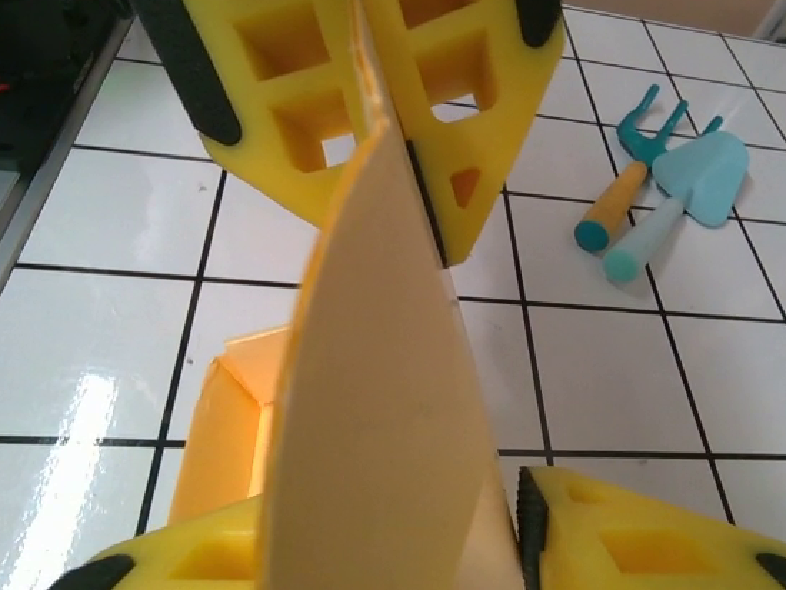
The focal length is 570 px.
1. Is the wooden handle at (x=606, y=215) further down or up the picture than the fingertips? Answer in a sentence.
In the picture, the wooden handle at (x=606, y=215) appears further up.
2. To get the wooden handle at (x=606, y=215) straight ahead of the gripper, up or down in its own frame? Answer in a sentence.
The gripper should go down.
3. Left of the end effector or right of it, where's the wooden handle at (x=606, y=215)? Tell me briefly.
Should be right.
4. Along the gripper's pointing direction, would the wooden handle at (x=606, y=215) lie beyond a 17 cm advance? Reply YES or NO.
YES
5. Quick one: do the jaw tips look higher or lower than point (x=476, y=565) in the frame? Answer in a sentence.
In the frame, the jaw tips appear higher than point (x=476, y=565).
